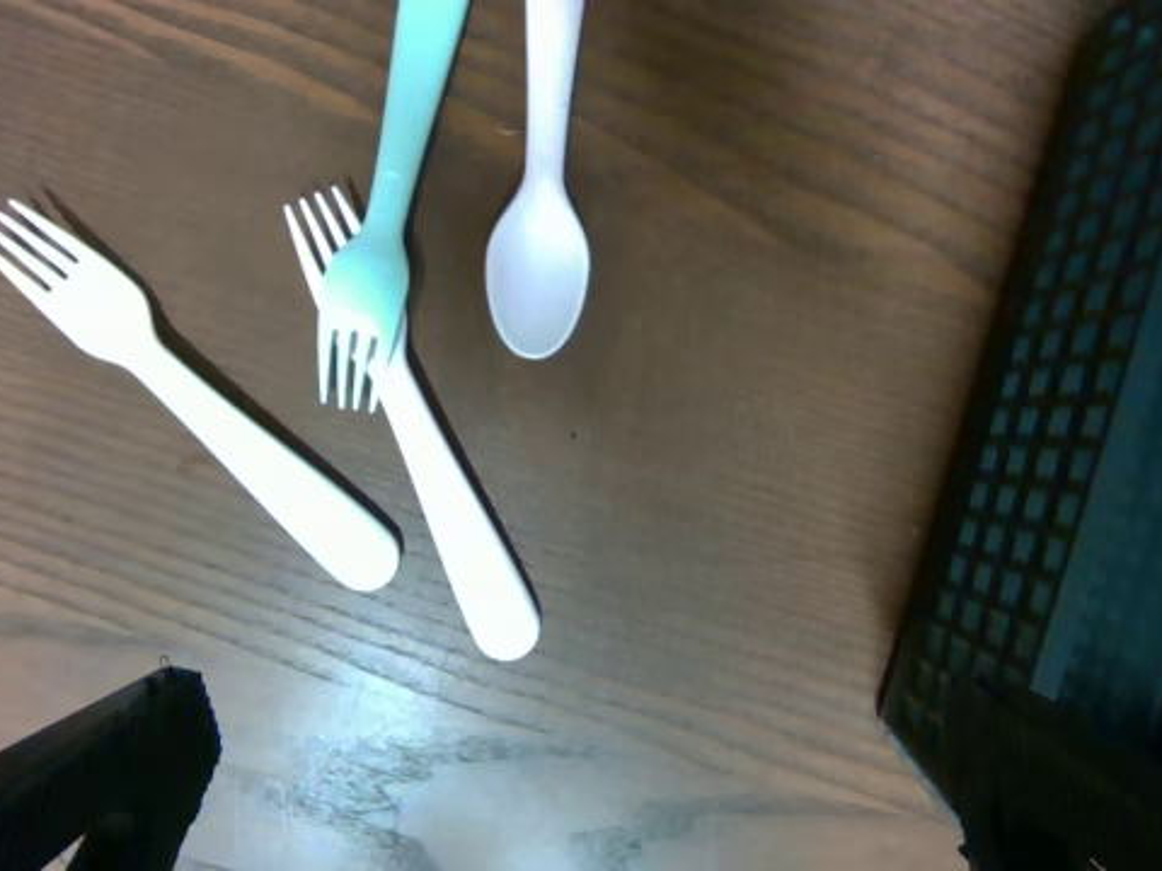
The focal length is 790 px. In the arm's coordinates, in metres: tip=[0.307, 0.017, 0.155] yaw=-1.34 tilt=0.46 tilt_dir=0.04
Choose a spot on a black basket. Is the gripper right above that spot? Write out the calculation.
Black basket: pixel (1126, 584)
Where the gripper would land: (518, 537)
Error right in the image ≈ 0.215 m
Error up in the image ≈ -0.017 m
Image right, in the arm's axes = (cos(yaw), sin(yaw)) = (cos(-1.34), sin(-1.34)) = (0.229, -0.973)
Image up, in the arm's axes = (-sin(yaw), cos(yaw)) = (0.973, 0.229)
Move = error right × image right + error up × image up = 0.215 × (0.229, -0.973) + (-0.017) × (0.973, 0.229) = (0.033, -0.213) m
Goal = tip + move = (0.307, 0.017) + (0.033, -0.213) = (0.340, -0.196) m
Distance to move = √(0.033² + (-0.213)²) = 0.216 m
Lined up (within 0.02 m)? 0.216 ≥ 0.02, so no
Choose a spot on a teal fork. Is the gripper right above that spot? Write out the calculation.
Teal fork: pixel (361, 301)
Where the gripper would land: (518, 537)
Error right in the image ≈ -0.049 m
Error up in the image ≈ 0.074 m
Image right, in the arm's axes = (cos(yaw), sin(yaw)) = (cos(-1.34), sin(-1.34)) = (0.229, -0.973)
Image up, in the arm's axes = (-sin(yaw), cos(yaw)) = (0.973, 0.229)
Move = error right × image right + error up × image up = -0.049 × (0.229, -0.973) + 0.074 × (0.973, 0.229) = (0.061, 0.065) m
Goal = tip + move = (0.307, 0.017) + (0.061, 0.065) = (0.368, 0.082) m
Distance to move = √(0.061² + 0.065²) = 0.089 m
Lined up (within 0.02 m)? 0.089 ≥ 0.02, so no
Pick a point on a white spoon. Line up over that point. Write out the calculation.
White spoon: pixel (541, 252)
Where the gripper would land: (518, 537)
Error right in the image ≈ 0.006 m
Error up in the image ≈ 0.092 m
Image right, in the arm's axes = (cos(yaw), sin(yaw)) = (cos(-1.34), sin(-1.34)) = (0.229, -0.973)
Image up, in the arm's axes = (-sin(yaw), cos(yaw)) = (0.973, 0.229)
Move = error right × image right + error up × image up = 0.006 × (0.229, -0.973) + 0.092 × (0.973, 0.229) = (0.091, 0.015) m
Goal = tip + move = (0.307, 0.017) + (0.091, 0.015) = (0.398, 0.032) m
Distance to move = √(0.091² + 0.015²) = 0.092 m
Lined up to begin with (within 0.02 m)? 0.092 ≥ 0.02, so no
